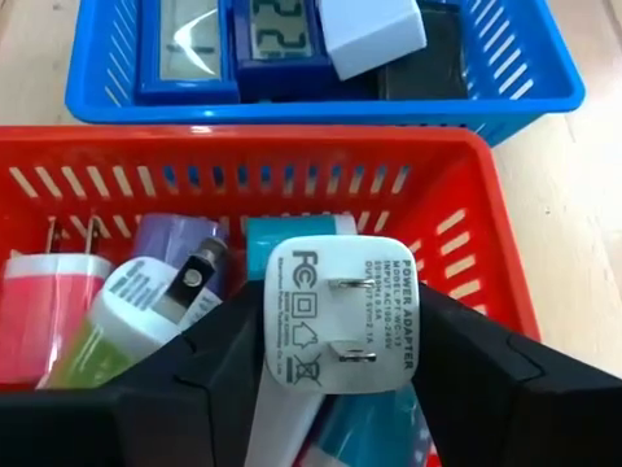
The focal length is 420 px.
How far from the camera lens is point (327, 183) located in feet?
0.436

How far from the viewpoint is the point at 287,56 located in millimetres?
158

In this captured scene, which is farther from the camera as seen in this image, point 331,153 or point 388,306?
point 331,153

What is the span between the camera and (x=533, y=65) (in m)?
0.145

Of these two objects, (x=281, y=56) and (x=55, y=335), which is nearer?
(x=55, y=335)

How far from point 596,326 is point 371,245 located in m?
0.128

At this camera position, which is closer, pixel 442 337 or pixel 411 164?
pixel 442 337

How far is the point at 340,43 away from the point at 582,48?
15.4 cm

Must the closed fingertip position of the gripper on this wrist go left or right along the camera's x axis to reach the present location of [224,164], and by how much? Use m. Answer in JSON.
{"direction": "left", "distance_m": 0.033}

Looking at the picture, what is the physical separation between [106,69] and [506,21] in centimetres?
14.3

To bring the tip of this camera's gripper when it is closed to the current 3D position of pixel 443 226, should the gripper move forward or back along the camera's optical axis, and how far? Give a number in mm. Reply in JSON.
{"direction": "forward", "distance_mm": 21}

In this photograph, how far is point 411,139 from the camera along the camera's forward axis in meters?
0.120

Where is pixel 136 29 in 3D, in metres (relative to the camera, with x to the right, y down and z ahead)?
(-0.068, -0.080, 0.161)

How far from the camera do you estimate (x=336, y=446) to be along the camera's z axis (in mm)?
115

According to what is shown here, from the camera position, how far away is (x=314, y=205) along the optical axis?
142 millimetres

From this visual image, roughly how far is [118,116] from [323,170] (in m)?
0.060

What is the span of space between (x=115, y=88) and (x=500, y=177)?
0.525 feet

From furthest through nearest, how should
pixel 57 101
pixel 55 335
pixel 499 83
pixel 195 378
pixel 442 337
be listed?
1. pixel 57 101
2. pixel 499 83
3. pixel 55 335
4. pixel 442 337
5. pixel 195 378

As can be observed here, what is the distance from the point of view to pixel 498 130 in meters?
0.141

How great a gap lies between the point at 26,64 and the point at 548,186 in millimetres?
241

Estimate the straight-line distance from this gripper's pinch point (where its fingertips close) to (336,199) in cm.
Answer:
4.2

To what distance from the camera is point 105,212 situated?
13.5 cm

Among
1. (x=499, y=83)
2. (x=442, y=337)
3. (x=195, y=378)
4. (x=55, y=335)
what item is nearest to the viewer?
(x=195, y=378)

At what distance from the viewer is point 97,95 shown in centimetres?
12.2

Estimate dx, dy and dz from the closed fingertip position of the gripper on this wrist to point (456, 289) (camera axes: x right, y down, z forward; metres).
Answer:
(0.035, -0.001, 0.014)

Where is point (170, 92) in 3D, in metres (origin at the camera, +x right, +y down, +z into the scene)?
(-0.052, -0.052, 0.152)

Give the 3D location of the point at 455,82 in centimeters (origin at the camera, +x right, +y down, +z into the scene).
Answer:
(5.6, -5.9, 16.4)
